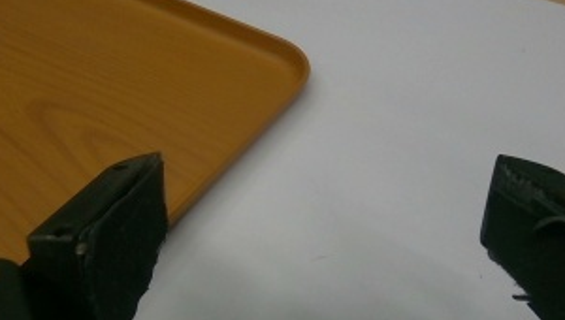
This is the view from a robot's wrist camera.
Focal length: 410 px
nearest pick (pixel <25, 17>, pixel <17, 198>): Pixel <17, 198>
pixel <23, 275> depth value: 2.5 inches
pixel <292, 302> / pixel <392, 181> distance: 3.2 inches
lens-to-pixel <392, 181> distance: 8.0 inches
true distance pixel <17, 198> to pixel <25, 17>: 6.2 inches
closer to viewer pixel <59, 266> vs pixel <292, 302>: Pixel <59, 266>
